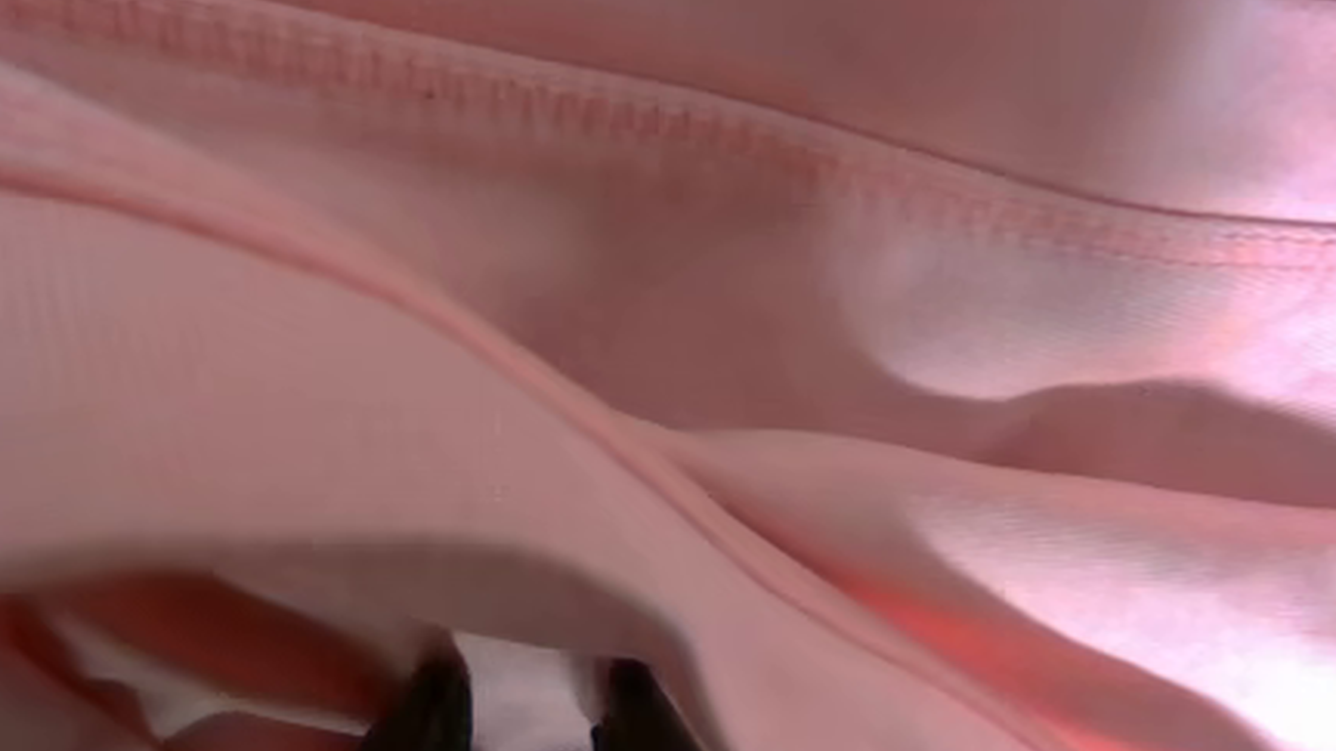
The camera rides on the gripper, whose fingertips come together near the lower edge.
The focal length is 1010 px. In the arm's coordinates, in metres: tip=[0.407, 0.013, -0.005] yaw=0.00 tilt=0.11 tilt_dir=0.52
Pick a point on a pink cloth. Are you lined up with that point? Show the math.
Pink cloth: pixel (719, 239)
Going straight down, the gripper lands at: (505, 684)
Offset right in the image ≈ 0.021 m
Offset up in the image ≈ 0.042 m
Image right, in the arm's axes = (cos(yaw), sin(yaw)) = (cos(0.00), sin(0.00)) = (1.000, 0.000)
Image up, in the arm's axes = (-sin(yaw), cos(yaw)) = (0.000, 1.000)
Move = offset right × image right + offset up × image up = 0.021 × (1.000, 0.000) + 0.042 × (0.000, 1.000) = (0.021, 0.042) m
Goal = tip + move = (0.407, 0.013) + (0.021, 0.042) = (0.428, 0.055) m
Length of the move = √(0.021² + 0.042²) = 0.047 m
Lined up (within 0.02 m)? 0.047 ≥ 0.02, so no
